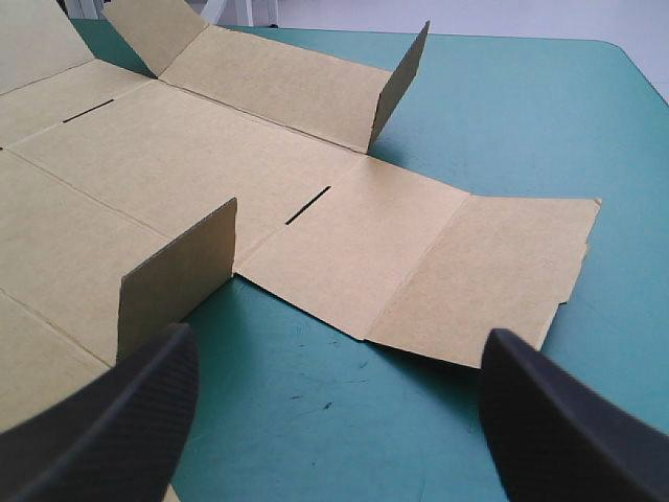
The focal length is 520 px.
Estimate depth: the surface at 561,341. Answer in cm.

32.2 cm

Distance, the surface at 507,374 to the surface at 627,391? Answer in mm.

243 mm

